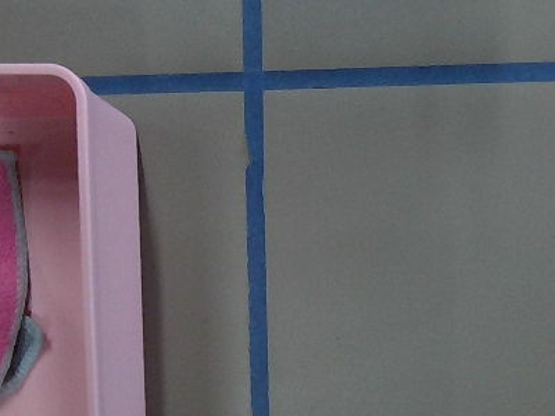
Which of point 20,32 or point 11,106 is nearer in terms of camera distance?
point 11,106

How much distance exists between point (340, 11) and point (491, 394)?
22.0 cm

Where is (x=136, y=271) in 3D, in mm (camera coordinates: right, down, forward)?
(-73, 33, 335)

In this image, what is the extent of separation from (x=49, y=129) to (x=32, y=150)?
0.048ft

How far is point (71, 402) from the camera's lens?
356mm

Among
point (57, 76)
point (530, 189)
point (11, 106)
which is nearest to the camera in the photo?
point (57, 76)

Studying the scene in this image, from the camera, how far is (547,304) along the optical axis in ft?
1.121

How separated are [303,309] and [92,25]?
191mm

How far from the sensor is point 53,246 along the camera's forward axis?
0.352 metres

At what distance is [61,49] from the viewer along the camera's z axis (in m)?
0.346

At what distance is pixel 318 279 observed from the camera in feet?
1.138

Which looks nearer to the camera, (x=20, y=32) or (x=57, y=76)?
(x=57, y=76)

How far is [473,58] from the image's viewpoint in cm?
33.6

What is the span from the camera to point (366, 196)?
1.125ft

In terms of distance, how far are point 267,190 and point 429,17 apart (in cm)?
12.5

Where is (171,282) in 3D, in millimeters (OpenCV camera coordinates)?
(-58, 41, 351)

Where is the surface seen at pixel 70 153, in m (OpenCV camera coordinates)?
(-0.112, -0.030, 0.348)

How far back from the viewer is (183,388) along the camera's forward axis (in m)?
0.354

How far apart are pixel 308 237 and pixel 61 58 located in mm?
165

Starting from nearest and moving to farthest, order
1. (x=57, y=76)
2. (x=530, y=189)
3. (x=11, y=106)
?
(x=57, y=76) → (x=11, y=106) → (x=530, y=189)

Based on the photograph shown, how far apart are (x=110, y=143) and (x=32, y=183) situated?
0.090 meters

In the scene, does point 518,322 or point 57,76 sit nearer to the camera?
point 57,76

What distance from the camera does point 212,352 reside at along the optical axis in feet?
1.155
